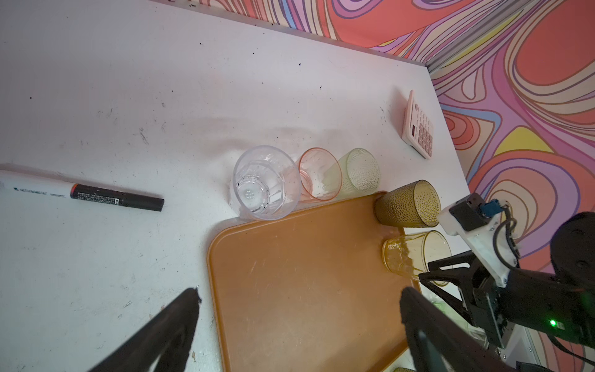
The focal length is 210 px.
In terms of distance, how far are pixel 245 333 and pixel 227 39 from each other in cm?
42.7

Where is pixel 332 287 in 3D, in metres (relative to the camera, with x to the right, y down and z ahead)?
(0.055, 0.161, 0.342)

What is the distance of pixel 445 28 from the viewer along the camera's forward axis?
0.59m

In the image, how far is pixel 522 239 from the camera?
1.957ft

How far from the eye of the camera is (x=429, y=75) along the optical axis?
68.6 cm

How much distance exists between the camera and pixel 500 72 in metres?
0.59

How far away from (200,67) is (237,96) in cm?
6.5

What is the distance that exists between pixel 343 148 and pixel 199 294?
338 mm

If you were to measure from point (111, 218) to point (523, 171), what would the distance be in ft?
2.97

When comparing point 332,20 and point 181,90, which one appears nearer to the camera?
point 181,90

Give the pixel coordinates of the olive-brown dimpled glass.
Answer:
[407,204]

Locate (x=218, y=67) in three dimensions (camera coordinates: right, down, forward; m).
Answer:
(-0.132, -0.177, 0.341)

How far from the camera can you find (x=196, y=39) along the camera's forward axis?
0.33m

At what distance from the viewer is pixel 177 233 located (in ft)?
0.86

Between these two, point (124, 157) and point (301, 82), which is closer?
point (124, 157)

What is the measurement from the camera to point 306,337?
0.30 meters

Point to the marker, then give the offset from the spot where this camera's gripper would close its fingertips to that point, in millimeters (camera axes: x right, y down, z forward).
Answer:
(84,193), offset (-226, -41, 125)

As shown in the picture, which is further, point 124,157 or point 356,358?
point 356,358

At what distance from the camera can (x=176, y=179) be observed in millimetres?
275
